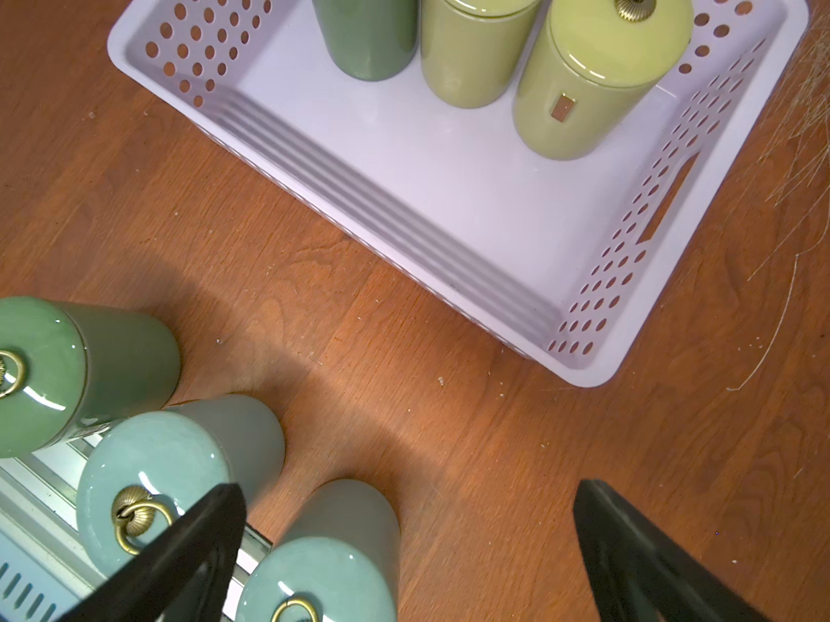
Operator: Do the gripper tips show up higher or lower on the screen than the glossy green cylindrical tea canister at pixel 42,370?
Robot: Lower.
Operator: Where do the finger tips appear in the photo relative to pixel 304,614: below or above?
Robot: Above.
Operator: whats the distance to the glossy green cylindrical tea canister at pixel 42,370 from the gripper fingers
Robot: Approximately 20.5 cm.
